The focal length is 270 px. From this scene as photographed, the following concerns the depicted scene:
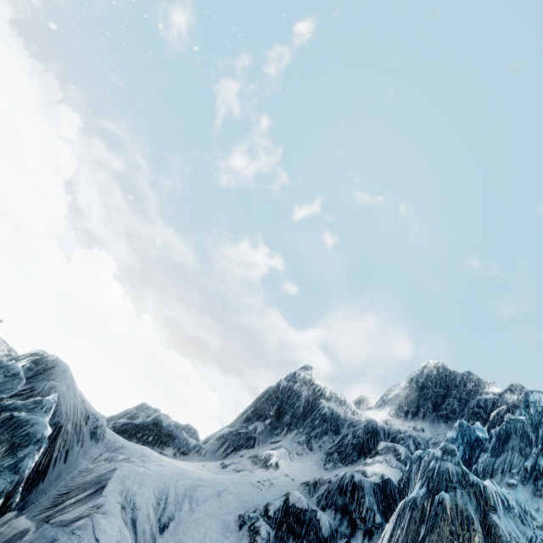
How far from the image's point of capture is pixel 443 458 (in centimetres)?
894

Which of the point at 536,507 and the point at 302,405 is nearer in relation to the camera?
the point at 536,507

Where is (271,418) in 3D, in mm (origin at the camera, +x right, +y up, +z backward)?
(-33, -11555, -21312)

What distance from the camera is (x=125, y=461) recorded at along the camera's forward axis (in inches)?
341

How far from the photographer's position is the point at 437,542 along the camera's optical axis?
711 cm

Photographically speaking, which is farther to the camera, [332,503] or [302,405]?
[302,405]

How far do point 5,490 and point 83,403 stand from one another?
6263 mm

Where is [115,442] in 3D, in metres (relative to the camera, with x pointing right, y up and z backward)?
(-6.36, -6.99, -11.09)

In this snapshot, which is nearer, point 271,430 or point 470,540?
point 470,540

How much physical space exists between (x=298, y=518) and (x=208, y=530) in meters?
3.22

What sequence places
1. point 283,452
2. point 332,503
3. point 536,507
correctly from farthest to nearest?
point 283,452 → point 332,503 → point 536,507

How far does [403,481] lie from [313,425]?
8.84m

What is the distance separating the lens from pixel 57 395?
21.9 feet

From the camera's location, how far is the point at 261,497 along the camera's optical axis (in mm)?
11727

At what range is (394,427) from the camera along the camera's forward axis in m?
22.4

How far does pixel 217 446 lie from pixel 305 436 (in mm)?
6324

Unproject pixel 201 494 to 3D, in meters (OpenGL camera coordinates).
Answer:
(-2.65, -8.42, -10.27)

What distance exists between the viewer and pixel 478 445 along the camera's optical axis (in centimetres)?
1262

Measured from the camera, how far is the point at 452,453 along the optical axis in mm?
9031

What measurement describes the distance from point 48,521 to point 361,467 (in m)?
14.8

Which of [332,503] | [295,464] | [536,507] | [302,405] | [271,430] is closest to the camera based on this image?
[536,507]

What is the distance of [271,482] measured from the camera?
44.4ft

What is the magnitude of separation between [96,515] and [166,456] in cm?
1430
